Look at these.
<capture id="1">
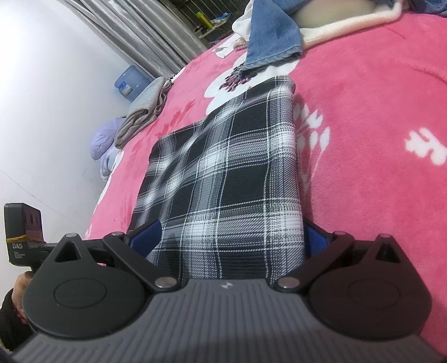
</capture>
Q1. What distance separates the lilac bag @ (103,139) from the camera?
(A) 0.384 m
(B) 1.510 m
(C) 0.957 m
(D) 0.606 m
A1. C

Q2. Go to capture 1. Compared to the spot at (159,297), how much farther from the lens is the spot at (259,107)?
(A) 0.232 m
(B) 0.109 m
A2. B

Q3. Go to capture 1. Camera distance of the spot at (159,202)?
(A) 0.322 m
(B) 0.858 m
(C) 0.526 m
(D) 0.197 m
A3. D

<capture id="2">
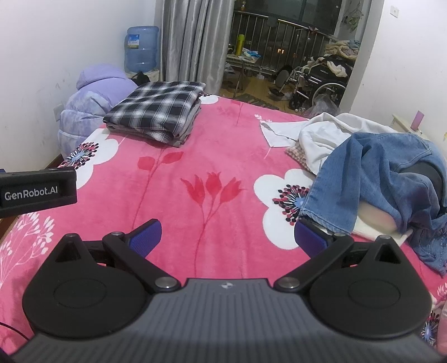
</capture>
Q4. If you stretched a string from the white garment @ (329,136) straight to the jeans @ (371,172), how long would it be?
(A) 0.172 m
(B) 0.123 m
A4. A

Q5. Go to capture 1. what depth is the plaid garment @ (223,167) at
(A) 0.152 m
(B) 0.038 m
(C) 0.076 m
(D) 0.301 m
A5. A

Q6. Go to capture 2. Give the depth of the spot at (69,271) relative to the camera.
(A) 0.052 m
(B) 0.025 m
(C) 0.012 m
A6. A

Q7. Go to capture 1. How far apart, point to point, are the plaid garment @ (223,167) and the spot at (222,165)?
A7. 0.002 m.

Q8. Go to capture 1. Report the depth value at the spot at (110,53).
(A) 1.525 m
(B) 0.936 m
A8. A

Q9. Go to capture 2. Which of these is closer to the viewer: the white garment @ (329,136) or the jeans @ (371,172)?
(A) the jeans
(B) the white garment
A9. A

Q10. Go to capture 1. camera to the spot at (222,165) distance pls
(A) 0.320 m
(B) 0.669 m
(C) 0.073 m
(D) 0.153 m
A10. D

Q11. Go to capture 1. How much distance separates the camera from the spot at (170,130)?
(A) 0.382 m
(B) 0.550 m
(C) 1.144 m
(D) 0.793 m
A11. A

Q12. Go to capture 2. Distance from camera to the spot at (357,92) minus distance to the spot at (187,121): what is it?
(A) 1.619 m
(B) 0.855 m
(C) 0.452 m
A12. B

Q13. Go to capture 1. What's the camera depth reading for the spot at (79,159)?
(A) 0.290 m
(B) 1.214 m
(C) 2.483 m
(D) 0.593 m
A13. B

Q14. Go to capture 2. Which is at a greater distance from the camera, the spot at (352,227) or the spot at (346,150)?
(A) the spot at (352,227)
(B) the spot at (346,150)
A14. B

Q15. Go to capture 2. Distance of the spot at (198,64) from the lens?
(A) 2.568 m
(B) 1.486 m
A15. B

